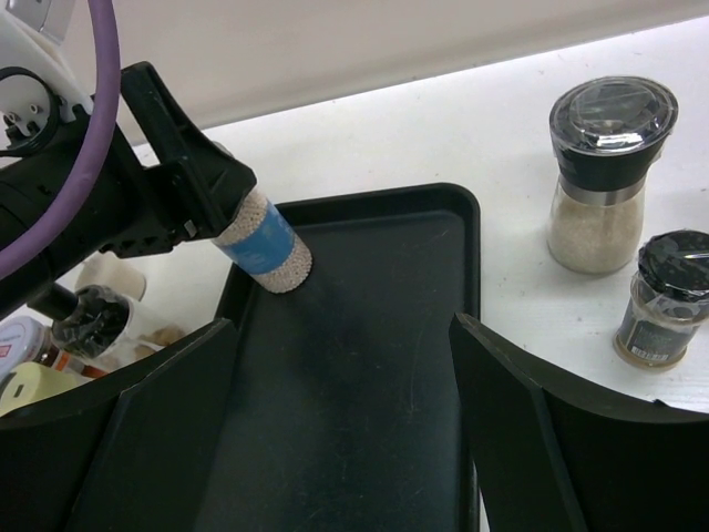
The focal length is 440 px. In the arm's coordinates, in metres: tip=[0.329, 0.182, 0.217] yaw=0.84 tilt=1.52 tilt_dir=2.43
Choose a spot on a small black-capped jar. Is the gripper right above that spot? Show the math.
Small black-capped jar: pixel (668, 307)
Going straight down, the gripper lands at: (451, 457)
Gap right in the picture ≈ 0.132 m
Gap up in the picture ≈ 0.038 m
Picture right, in the arm's axes = (cos(yaw), sin(yaw)) = (cos(0.84), sin(0.84)) = (0.667, 0.745)
Picture up, in the arm's axes = (-sin(yaw), cos(yaw)) = (-0.745, 0.667)
Move = gap right × picture right + gap up × picture up = 0.132 × (0.667, 0.745) + 0.038 × (-0.745, 0.667) = (0.060, 0.124) m
Goal = tip + move = (0.329, 0.182) + (0.060, 0.124) = (0.389, 0.306) m
Length of the move = √(0.060² + 0.124²) = 0.138 m
Lined up (within 0.02 m)? 0.138 ≥ 0.02, so no
